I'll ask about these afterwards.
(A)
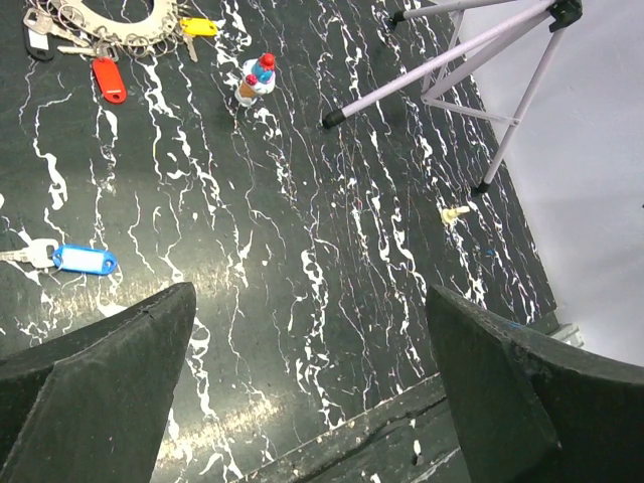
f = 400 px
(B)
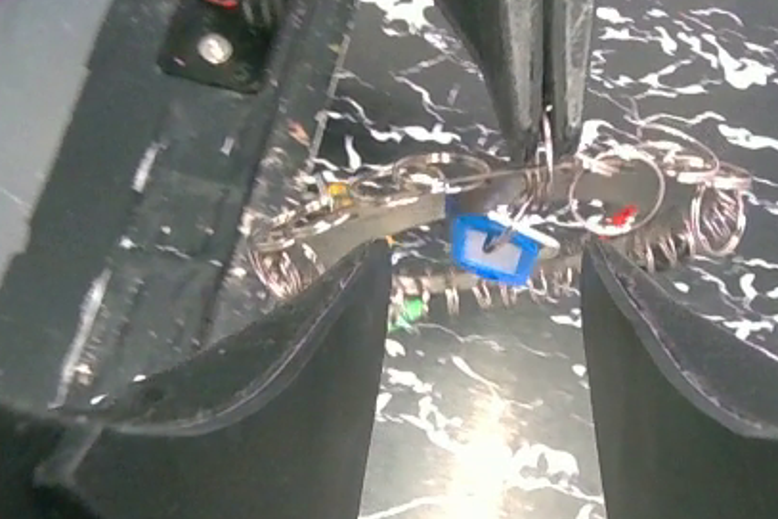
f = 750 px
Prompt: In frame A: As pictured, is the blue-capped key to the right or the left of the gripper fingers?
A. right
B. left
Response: B

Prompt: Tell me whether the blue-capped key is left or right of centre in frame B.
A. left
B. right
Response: B

